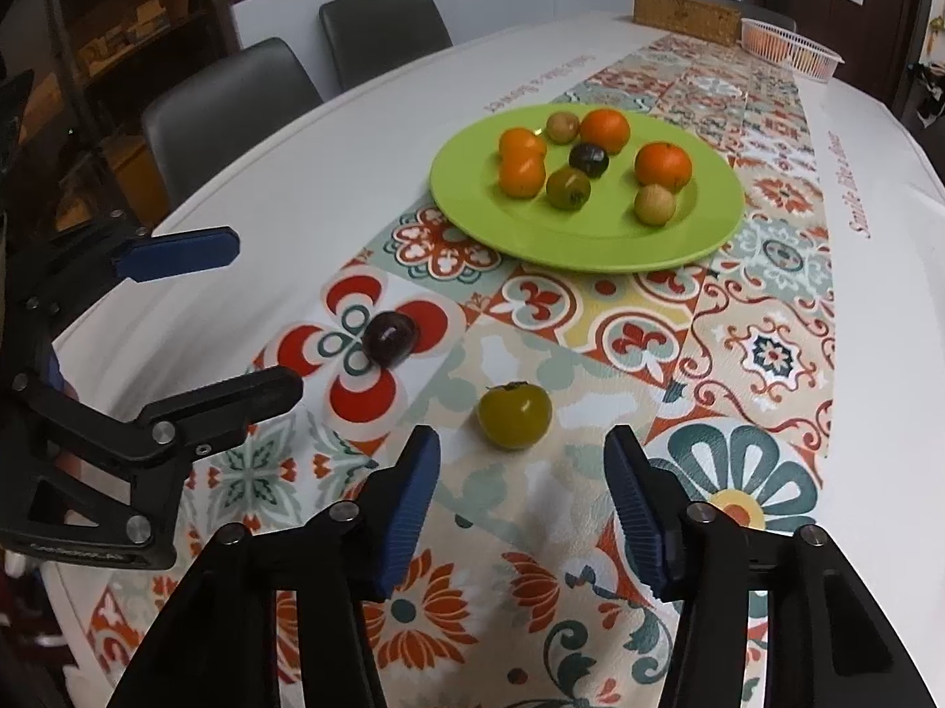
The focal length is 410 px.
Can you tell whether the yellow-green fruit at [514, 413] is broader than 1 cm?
yes
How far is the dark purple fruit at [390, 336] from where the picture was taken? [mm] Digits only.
177
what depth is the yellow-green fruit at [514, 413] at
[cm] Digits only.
14.8
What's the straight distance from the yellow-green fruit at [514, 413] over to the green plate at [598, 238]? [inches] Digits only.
5.0
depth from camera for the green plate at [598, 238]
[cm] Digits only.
23.2
